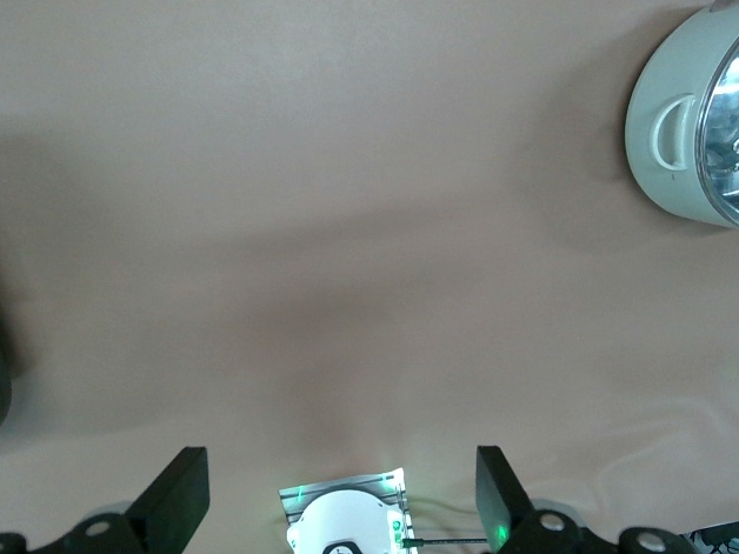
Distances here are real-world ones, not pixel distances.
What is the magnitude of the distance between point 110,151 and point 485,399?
0.581 metres

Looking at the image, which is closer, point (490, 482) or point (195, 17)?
point (490, 482)

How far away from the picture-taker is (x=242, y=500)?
684 millimetres

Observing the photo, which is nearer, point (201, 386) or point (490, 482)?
point (490, 482)

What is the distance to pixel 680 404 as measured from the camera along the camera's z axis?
0.698 m

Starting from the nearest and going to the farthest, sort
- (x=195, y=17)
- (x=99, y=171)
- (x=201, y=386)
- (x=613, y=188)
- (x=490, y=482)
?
(x=490, y=482)
(x=195, y=17)
(x=99, y=171)
(x=613, y=188)
(x=201, y=386)

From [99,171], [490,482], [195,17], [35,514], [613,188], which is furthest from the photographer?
[35,514]

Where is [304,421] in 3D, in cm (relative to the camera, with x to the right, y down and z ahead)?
(-9.3, 20.7, 64.8)

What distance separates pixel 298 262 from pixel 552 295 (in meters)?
0.344

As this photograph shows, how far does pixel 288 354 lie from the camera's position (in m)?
0.612

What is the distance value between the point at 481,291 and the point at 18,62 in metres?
0.583

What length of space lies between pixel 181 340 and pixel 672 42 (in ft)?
2.180

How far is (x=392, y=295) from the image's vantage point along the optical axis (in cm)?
59.8

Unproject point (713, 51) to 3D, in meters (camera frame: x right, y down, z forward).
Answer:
(0.321, -0.210, 0.424)

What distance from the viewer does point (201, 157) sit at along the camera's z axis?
1.710 ft

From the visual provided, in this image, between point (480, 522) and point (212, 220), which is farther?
point (480, 522)

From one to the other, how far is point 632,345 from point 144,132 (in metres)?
0.701

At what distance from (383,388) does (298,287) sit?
19.1 cm

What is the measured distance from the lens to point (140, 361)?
597 mm

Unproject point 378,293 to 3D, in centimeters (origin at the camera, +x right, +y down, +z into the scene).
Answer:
(1.2, 2.2, 59.5)

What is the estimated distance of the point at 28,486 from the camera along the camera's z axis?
642 millimetres

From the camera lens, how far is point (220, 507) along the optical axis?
684 mm

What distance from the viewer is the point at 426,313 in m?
0.610
